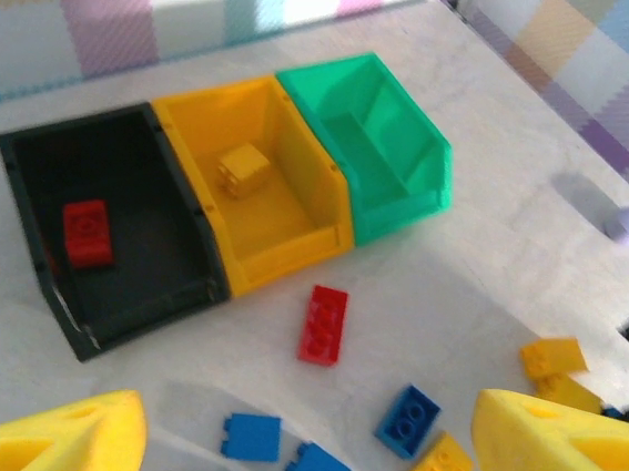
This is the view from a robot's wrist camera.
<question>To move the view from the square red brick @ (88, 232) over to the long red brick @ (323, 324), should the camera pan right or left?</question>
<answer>right</answer>
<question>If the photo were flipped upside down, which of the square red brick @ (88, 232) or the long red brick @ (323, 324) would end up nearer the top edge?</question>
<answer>the long red brick</answer>
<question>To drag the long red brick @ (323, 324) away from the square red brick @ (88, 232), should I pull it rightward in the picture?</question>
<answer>yes</answer>
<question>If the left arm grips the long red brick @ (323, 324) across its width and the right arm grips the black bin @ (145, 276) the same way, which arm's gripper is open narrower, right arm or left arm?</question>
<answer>left arm</answer>
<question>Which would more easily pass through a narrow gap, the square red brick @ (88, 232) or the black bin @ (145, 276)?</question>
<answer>the square red brick</answer>
